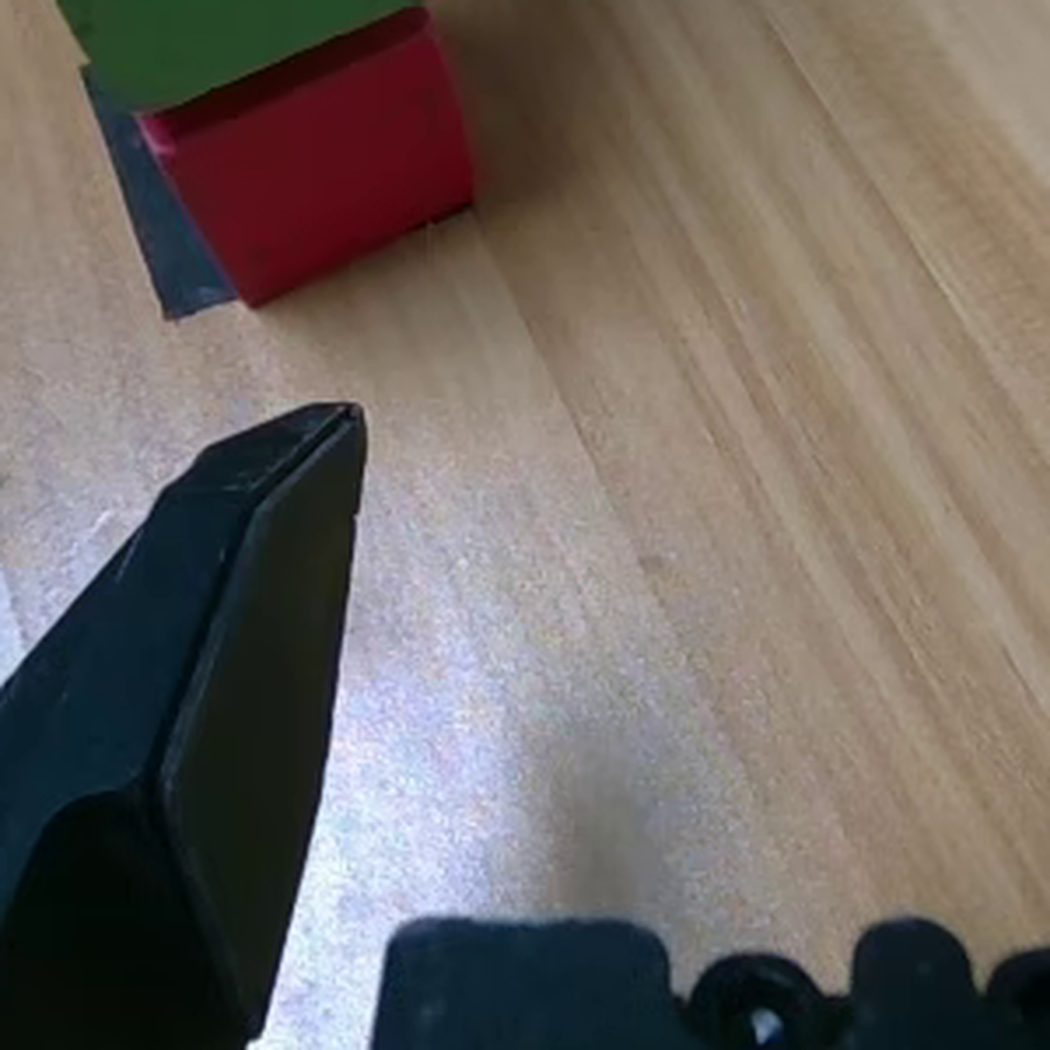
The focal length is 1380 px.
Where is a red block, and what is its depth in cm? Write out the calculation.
Position in the image: (313, 152)
Opposite edges: (190, 217), (458, 106)
Span in pixels = sqrt((458 - 190)^2 + (217 - 106)^2) = 290 px
Physical span ≈ 3.9 cm
Depth = focal length * physical span / span in pixels = 1380 * 3.9 / 290 = 18.6 cm
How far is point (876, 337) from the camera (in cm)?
19.7
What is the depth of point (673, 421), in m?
0.192
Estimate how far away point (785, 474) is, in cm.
18.8
